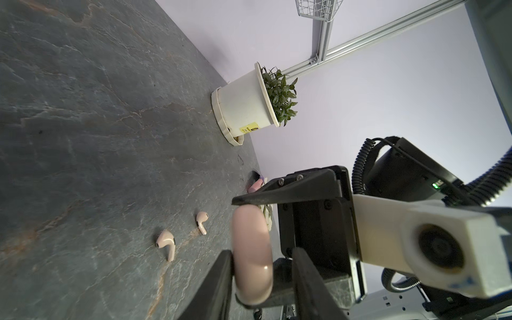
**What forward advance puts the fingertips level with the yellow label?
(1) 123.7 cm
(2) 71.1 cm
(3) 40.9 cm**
(3)

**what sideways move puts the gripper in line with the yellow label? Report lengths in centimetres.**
Left: 1.8 cm

